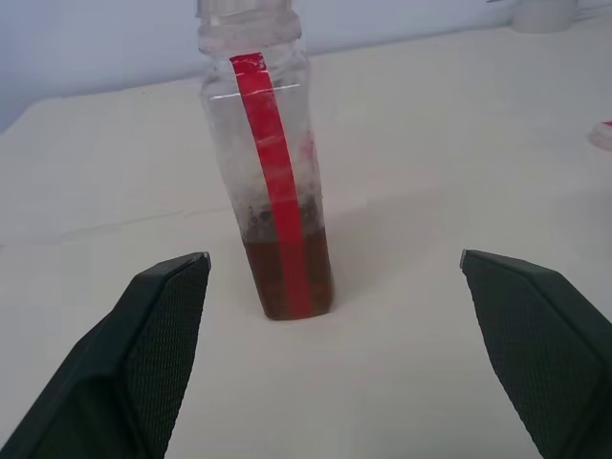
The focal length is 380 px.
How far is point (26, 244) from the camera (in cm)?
29.8
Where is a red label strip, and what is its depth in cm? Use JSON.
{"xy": [255, 88], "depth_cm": 15.0}
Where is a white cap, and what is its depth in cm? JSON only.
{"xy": [528, 14], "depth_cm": 56.1}
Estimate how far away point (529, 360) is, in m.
0.073
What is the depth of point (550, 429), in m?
0.068
